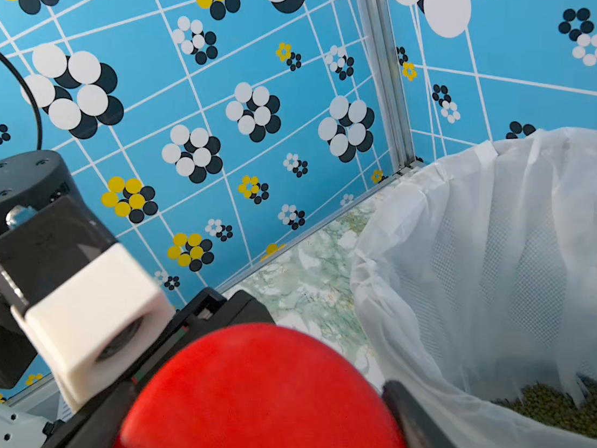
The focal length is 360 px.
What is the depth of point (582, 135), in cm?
27.5
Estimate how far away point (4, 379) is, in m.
0.218
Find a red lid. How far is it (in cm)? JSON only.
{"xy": [261, 434], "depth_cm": 7.1}
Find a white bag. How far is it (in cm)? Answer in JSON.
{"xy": [549, 261], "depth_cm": 32.5}
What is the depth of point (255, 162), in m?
0.735
